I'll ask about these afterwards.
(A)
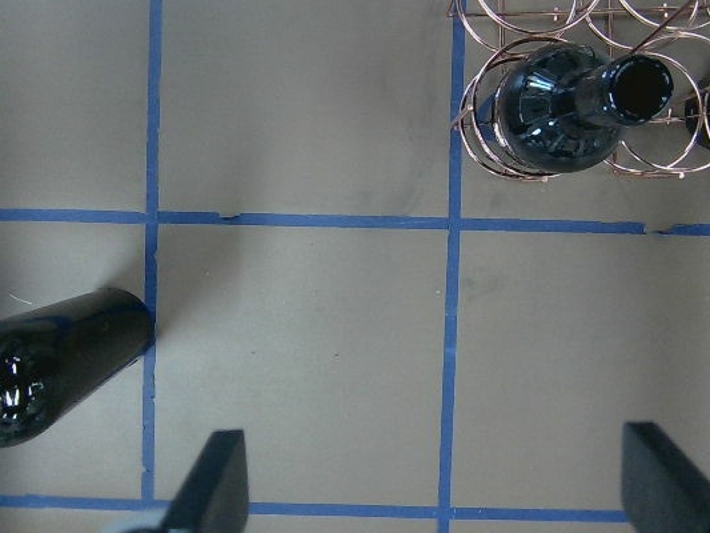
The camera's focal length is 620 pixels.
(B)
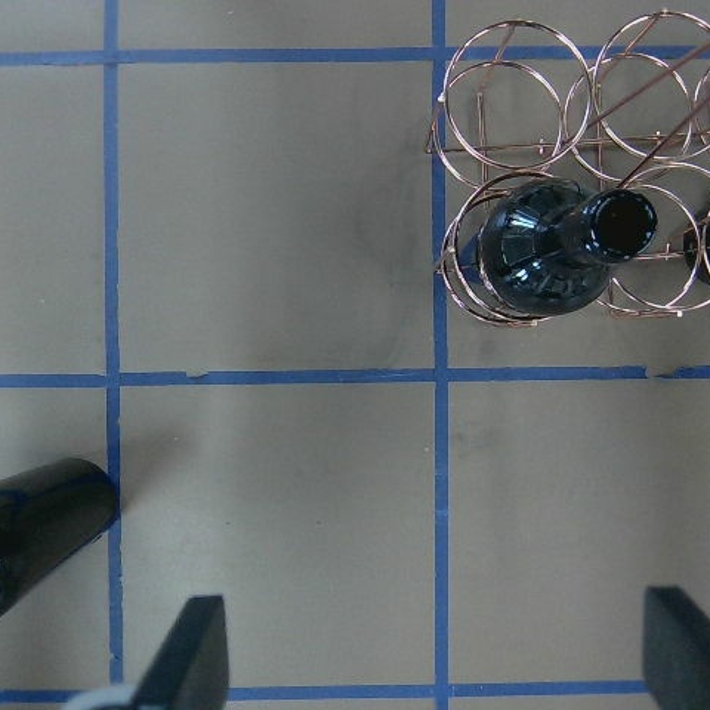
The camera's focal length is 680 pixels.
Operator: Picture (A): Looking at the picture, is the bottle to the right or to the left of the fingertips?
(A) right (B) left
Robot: (B) left
